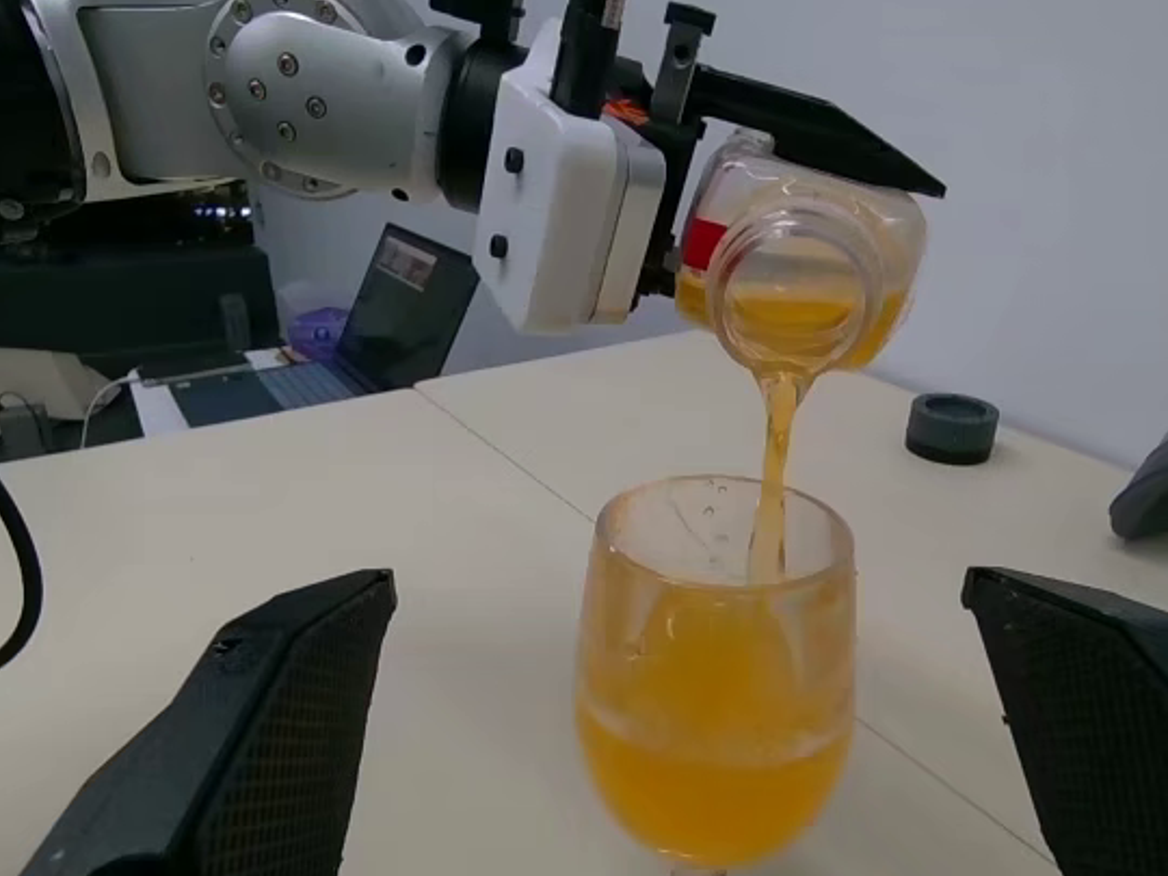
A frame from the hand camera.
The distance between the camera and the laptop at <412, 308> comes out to 1077 millimeters.
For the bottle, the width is 55 millimeters.
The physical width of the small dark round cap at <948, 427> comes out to 61 millimeters.
